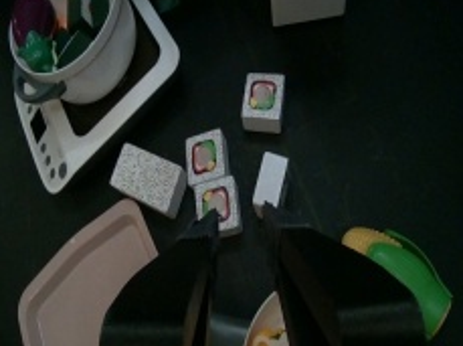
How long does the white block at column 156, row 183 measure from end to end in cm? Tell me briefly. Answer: 7.4 centimetres or so.
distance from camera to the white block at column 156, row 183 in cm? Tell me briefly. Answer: Approximately 30.5 centimetres.
